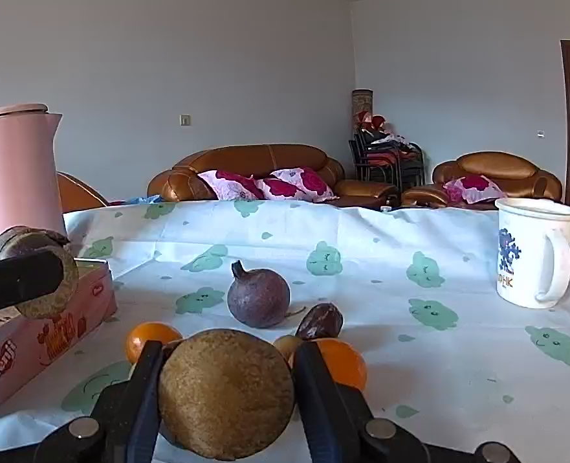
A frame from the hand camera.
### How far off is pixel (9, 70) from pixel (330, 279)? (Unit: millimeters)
Just about 2623mm.

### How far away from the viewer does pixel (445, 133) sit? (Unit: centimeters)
About 410.8cm from the camera.

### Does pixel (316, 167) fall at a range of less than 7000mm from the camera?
Yes.

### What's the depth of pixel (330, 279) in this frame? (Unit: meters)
That's 0.434m.

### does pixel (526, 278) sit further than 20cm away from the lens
Yes.

